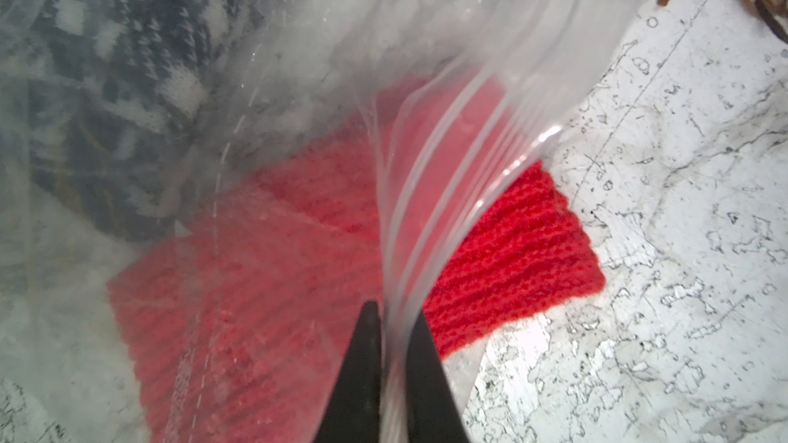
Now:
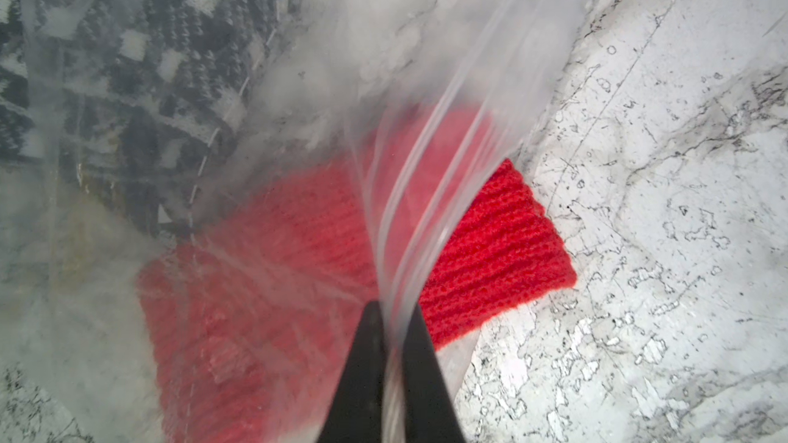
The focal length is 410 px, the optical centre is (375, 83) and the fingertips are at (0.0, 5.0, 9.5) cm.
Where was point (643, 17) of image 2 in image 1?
out of view
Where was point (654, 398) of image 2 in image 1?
[686, 432]
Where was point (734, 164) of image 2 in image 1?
out of view
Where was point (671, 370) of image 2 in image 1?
[707, 401]
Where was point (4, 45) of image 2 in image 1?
out of view
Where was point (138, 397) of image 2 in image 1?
[111, 411]
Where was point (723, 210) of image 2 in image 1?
[782, 218]
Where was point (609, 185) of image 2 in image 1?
[643, 187]
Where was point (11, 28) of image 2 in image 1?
out of view
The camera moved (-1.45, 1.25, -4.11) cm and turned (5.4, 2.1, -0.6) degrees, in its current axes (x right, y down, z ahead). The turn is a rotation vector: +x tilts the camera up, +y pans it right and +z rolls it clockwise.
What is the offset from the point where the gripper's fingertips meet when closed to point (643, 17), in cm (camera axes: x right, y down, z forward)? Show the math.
In image 1: out of view, so can't triangulate
Depth: about 25.6 cm
Right of the camera: about 16.8 cm
Down from the camera: about -3.9 cm
From the fingertips = (right, down, depth) - fingertips = (16.8, -3.9, 25.6) - (0.0, 5.0, 9.5) = (16.8, -8.9, 16.1) cm
Between the fingers? no
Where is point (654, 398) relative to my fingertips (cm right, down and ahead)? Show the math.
In image 1: (686, 432)
Lens distortion: small
With the camera's turn undone = (686, 432) rotated by (-5.4, -2.1, 0.6) degrees = (686, 497)
Shift in y = 497 - 398 = 99 px
Pixels from centre = 497 - 83 = 414 px
Depth = (focal length * move down - pixels from centre * move ahead) / shift = (410 * 1.25 - 414 * (-4.11)) / 99 = (512.5 - (-1701.54)) / 99 = 2214.04 / 99 = 22.4 cm
Right of the camera: about 15.4 cm
Down from the camera: about 16.2 cm
From the fingertips = (right, down, depth) - fingertips = (15.4, 16.2, 22.4) - (0.0, 5.0, 9.5) = (15.4, 11.2, 12.9) cm
Between the fingers? no
